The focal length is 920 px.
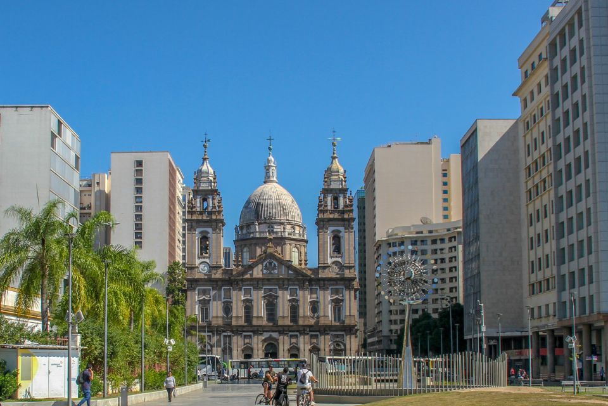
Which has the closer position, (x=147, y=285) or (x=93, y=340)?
(x=93, y=340)

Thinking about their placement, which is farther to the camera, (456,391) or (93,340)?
(93,340)

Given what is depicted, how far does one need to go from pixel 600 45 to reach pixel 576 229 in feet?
39.9

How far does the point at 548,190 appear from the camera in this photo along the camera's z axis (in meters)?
73.5

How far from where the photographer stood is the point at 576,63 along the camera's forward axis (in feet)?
205

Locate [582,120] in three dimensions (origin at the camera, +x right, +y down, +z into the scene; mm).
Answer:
(18347, -5448, 60906)

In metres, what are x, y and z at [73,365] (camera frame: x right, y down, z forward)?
(-9.73, 6.87, 39.06)

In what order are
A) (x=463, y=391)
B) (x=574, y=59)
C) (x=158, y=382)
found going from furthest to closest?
(x=574, y=59), (x=158, y=382), (x=463, y=391)

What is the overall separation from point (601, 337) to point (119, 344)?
1226 inches

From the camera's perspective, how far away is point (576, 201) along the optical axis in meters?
62.1

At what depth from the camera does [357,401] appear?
40094mm

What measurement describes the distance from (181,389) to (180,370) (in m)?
12.6

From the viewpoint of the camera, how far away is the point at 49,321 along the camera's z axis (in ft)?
169

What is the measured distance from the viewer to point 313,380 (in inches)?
1373

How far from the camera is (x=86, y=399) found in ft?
110

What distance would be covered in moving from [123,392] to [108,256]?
1664cm

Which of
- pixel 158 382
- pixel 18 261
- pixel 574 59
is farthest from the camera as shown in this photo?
pixel 574 59

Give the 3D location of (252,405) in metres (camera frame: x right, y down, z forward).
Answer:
(-2.30, 9.03, 41.22)

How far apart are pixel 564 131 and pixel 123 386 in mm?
39647

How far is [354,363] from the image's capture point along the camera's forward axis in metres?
44.2

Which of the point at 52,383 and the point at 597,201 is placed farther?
the point at 597,201

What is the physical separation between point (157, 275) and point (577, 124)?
105 feet

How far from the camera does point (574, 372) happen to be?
40.4m
